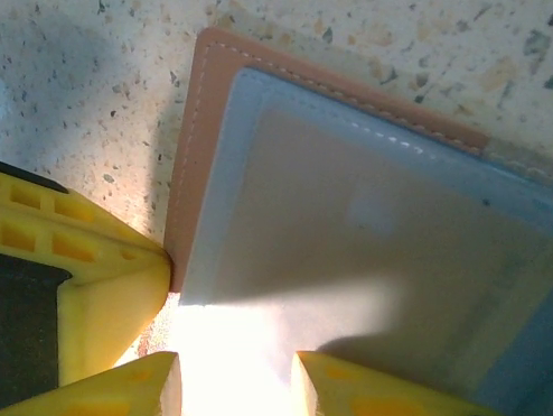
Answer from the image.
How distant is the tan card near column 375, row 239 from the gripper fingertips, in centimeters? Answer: 4 centimeters
